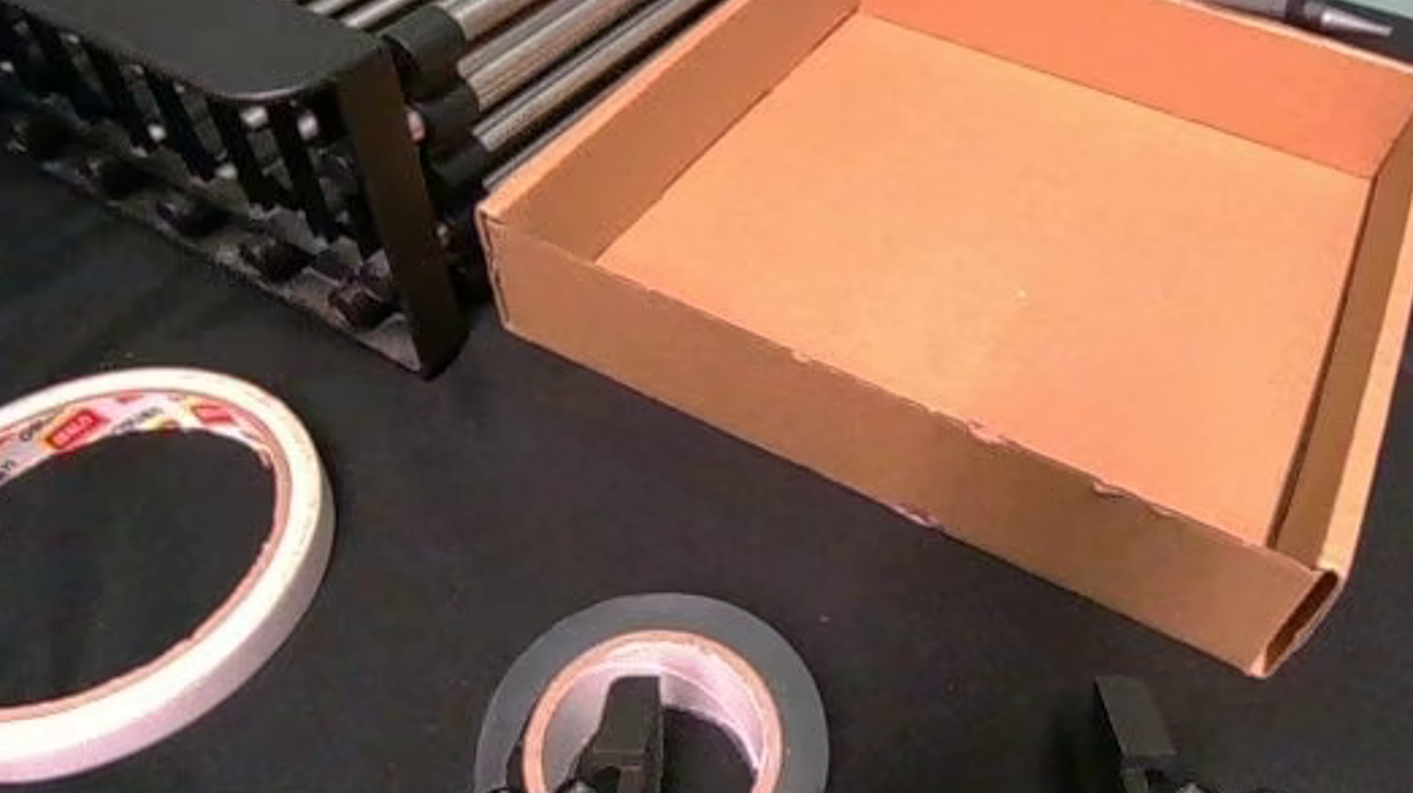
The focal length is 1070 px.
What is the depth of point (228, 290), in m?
0.281
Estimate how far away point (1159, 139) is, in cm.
35.0
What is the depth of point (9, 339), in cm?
26.5
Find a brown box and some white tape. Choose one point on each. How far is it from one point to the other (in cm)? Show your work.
Brown box: at (1005, 236), depth ≈ 31.2 cm
White tape: at (60, 737), depth ≈ 19.0 cm
Difference in the image plane ≈ 21.7 cm
Depth difference = 31.2 − 19.0 = 12.2 cm
Distance = √(difference in the image plane² + depth difference²) = √(21.7² + 12.2²) = 24.9 cm
